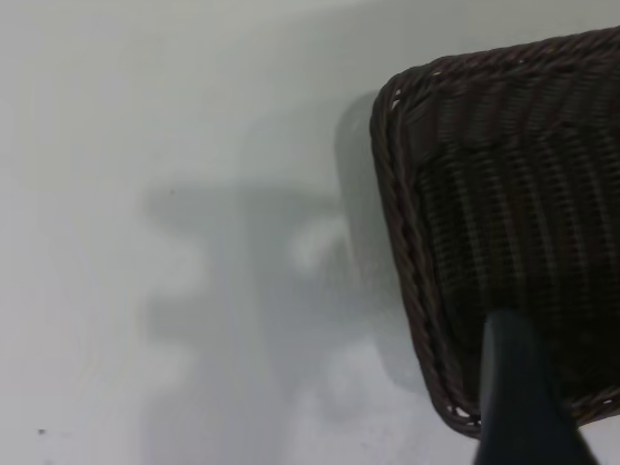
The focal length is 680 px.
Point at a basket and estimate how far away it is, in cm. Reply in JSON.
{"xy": [534, 210], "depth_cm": 44.2}
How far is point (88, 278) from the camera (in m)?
0.428
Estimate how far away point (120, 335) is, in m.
0.428
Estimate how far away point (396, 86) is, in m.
0.347
